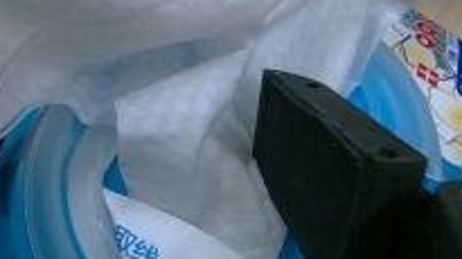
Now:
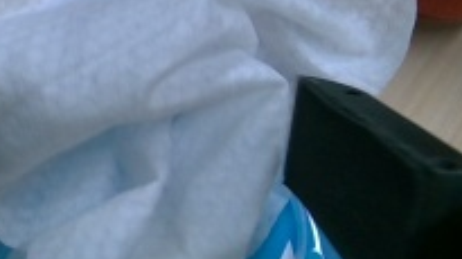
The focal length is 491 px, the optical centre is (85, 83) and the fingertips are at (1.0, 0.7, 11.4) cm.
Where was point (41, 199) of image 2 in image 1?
[113, 79]
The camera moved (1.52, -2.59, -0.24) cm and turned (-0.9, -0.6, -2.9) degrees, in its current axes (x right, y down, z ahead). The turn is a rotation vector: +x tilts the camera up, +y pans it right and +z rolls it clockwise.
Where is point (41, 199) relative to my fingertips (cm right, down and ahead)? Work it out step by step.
Match in image 1: (113, 79)
Lens distortion: small
With the camera's turn undone = (113, 79) rotated by (0.9, 0.6, 2.9) degrees = (119, 73)
Parallax in y = 73 - 199 = -126 px
Pixels from centre = 73 - 83 = -10 px
Depth = (focal length * move down - pixels from centre * move ahead) / parallax = (491 * (-2.59) - (-10) * (-0.24)) / (-126) = (-1271.69 - 2.4) / (-126) = -1274.09 / (-126) = 10.1 cm
Right of the camera = (x - centre x) * depth / focal length = (41 - 85) * 10.1 / 491 = -0.9 cm
Down from the camera = (y - centre y) * depth / focal length = (199 - 83) * 10.1 / 491 = 2.4 cm
Offset = (right, down, depth) - fingertips = (-0.9, 2.4, 10.1) - (1.0, 0.7, 11.4) = (-1.9, 1.7, -1.3) cm
Would closing now pinch that exact spot? maybe
